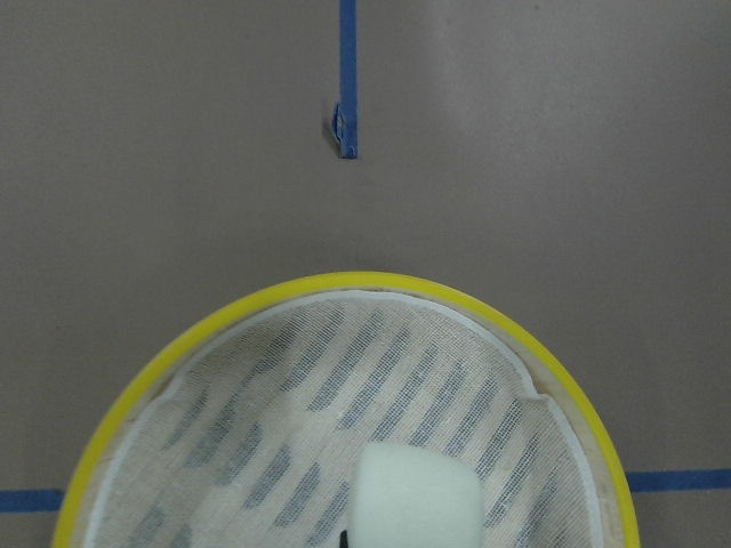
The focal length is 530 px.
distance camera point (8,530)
approximately 0.24 m

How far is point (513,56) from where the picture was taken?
approximately 0.32 m

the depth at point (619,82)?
approximately 0.32 m

